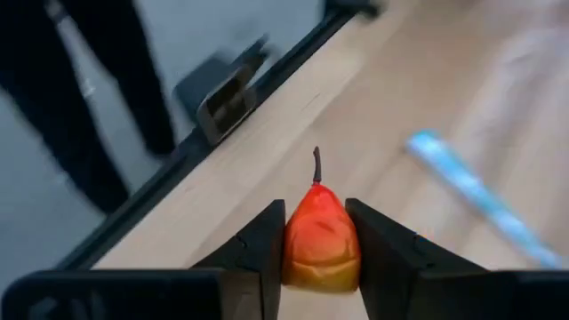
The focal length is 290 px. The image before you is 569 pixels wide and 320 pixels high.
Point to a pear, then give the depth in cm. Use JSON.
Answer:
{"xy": [318, 238], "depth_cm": 8.6}

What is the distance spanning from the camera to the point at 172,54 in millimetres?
1397

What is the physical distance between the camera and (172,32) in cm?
146.9

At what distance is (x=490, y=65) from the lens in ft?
0.85

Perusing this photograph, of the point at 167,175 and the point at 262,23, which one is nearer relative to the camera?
the point at 167,175

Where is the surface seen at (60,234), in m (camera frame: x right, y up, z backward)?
(-0.760, -0.244, -0.955)

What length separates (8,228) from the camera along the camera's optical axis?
3.154ft

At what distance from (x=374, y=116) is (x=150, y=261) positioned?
0.644 ft

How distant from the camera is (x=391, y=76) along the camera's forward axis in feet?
0.83

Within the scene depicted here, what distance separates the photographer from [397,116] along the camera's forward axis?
0.23 m

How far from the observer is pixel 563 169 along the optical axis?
0.21 m

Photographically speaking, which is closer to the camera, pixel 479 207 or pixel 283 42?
pixel 479 207

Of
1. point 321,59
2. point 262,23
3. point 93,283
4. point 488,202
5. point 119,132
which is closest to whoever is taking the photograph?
point 93,283

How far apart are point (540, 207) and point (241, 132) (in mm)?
224

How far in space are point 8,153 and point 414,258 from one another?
4.914 feet

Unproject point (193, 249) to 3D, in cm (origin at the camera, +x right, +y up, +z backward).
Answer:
(-6.1, -5.8, -18.8)

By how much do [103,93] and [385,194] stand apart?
53.24 inches

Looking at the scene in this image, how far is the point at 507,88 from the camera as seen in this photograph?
24.8 centimetres
